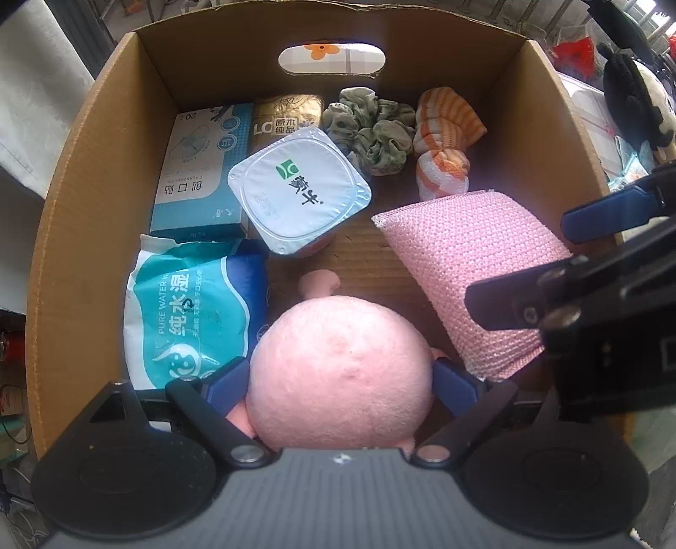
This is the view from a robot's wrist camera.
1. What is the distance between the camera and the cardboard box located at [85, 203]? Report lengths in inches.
4.8 in
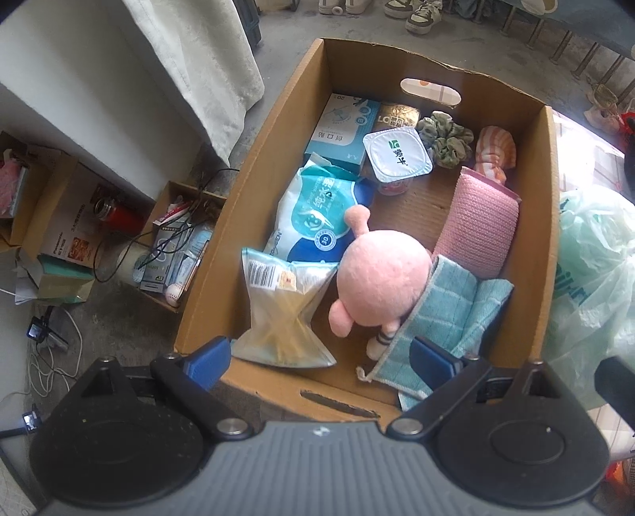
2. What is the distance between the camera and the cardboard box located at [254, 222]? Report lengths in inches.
11.3 in
